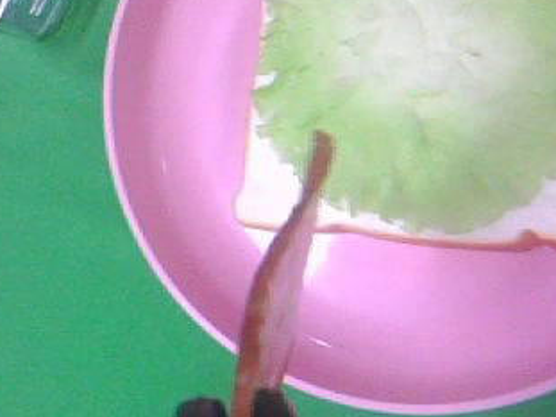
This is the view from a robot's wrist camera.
The z-distance from the camera to the spot at 143,151 is 32.8 cm.
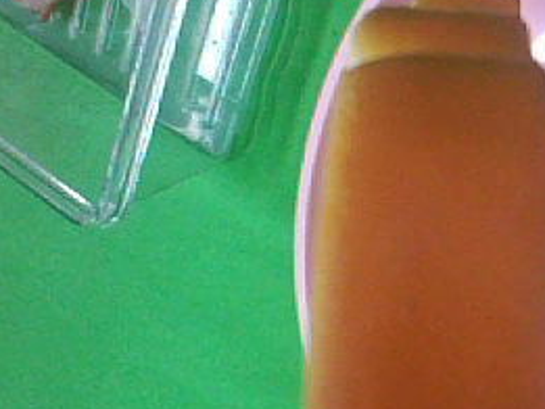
The z-distance from the camera to the spot at 293,76 is 27.2 cm.
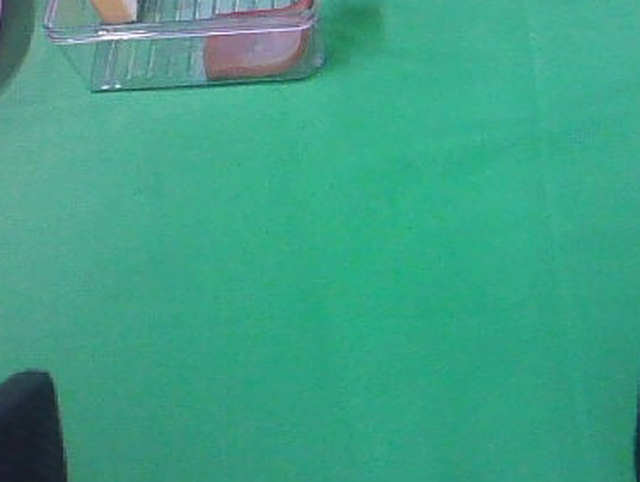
The z-distance from the camera to the spot at 309,115 is 42.3 cm.
